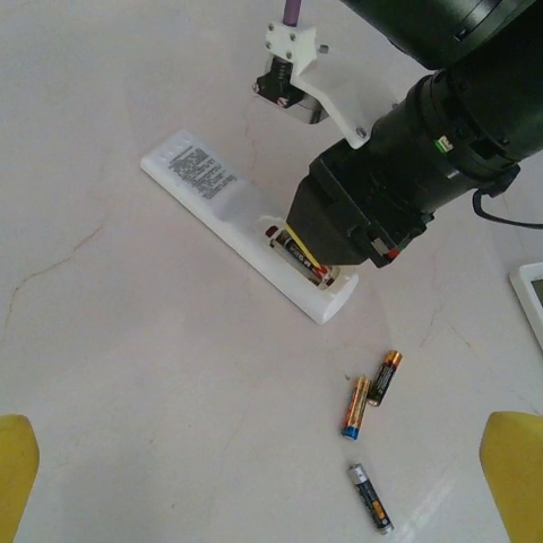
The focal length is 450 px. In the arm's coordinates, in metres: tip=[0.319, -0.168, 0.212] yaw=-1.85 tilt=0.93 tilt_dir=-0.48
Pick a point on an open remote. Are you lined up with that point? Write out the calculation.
Open remote: at (229, 208)
Where the gripper would land if lowered straight down: (176, 470)
Error right in the picture ≈ 0.024 m
Error up in the picture ≈ 0.172 m
Picture right, in the arm's axes = (cos(yaw), sin(yaw)) = (cos(-1.85), sin(-1.85)) = (-0.276, -0.961)
Picture up, in the arm's axes = (-sin(yaw), cos(yaw)) = (0.961, -0.276)
Move = error right × picture right + error up × picture up = 0.024 × (-0.276, -0.961) + 0.172 × (0.961, -0.276) = (0.159, -0.071) m
Goal = tip + move = (0.319, -0.168) + (0.159, -0.071) = (0.478, -0.239) m
Length of the move = √(0.159² + (-0.071)²) = 0.174 m
Lined up (within 0.02 m)? 0.174 ≥ 0.02, so no
